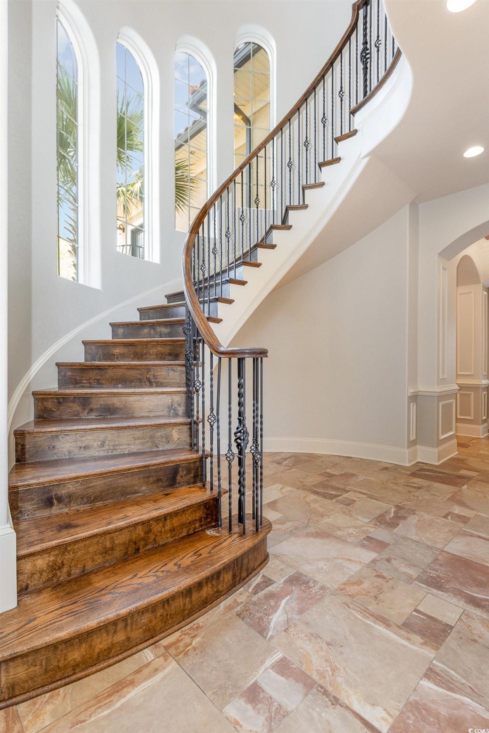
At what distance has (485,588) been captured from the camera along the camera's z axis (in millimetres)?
1719

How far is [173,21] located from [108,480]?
4782 mm

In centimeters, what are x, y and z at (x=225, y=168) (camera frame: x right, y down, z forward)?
(-23, -239, 446)

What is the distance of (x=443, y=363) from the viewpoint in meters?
3.79

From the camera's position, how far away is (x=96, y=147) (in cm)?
330

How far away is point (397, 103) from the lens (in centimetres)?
241

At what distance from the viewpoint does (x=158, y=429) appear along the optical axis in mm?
2107

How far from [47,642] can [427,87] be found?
3152 mm

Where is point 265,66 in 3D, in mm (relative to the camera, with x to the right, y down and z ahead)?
(267, -3891, 4781)

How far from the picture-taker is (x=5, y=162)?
130cm

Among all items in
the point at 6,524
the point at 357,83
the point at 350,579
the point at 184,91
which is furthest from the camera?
the point at 184,91

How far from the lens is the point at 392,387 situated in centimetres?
371

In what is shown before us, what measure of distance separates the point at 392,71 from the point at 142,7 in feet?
9.52

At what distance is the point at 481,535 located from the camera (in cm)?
223

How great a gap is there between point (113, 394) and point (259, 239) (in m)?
2.87

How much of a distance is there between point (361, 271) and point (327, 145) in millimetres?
1743

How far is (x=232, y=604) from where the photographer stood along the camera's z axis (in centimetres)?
159

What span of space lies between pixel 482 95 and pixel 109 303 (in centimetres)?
310

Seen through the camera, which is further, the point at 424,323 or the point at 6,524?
the point at 424,323

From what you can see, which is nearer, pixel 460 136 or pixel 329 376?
pixel 460 136

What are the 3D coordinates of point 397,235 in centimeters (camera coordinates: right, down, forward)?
(151, -129, 365)

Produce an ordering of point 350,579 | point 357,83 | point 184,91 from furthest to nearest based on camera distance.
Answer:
point 184,91 > point 357,83 > point 350,579

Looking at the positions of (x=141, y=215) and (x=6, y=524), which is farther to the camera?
(x=141, y=215)
